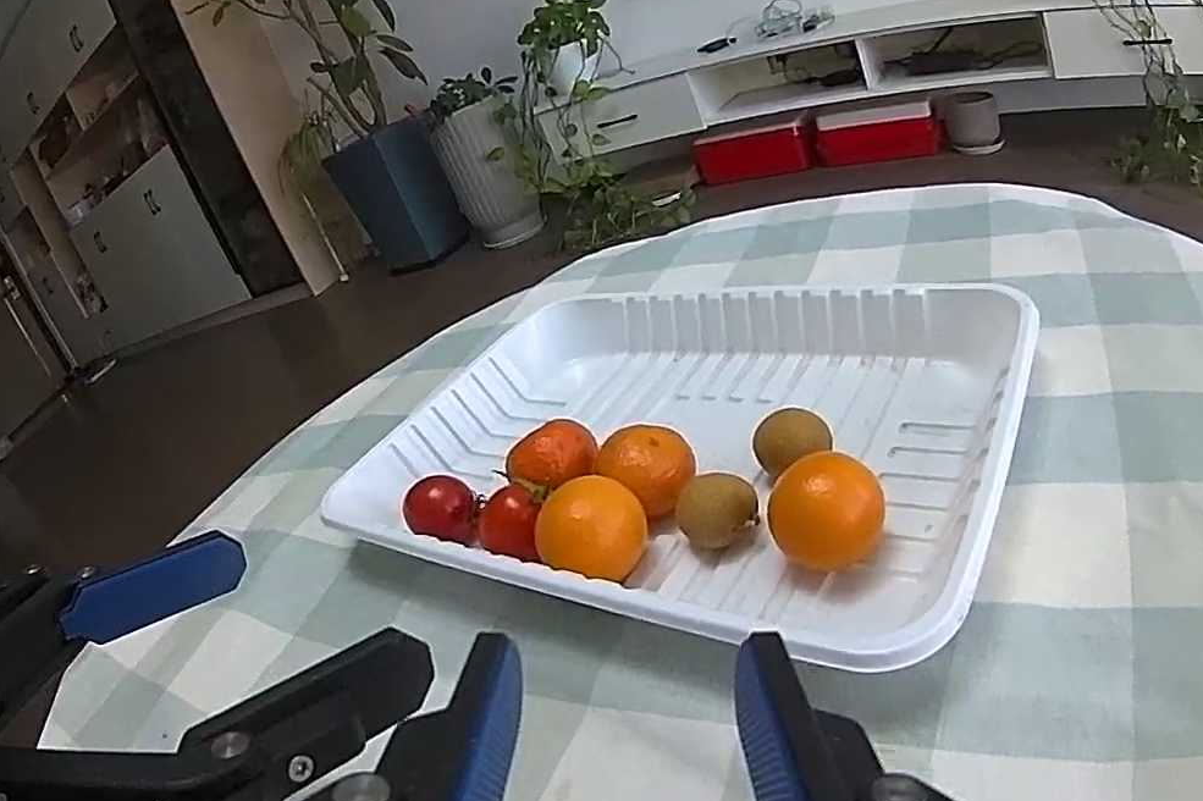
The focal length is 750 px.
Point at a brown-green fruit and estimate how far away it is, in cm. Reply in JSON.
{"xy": [719, 506], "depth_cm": 25.1}
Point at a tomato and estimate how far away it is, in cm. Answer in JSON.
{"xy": [441, 506], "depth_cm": 30.1}
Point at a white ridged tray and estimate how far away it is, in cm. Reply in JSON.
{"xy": [916, 380], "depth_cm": 30.2}
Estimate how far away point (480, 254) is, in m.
2.499
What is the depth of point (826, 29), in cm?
174.9
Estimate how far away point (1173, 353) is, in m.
0.252
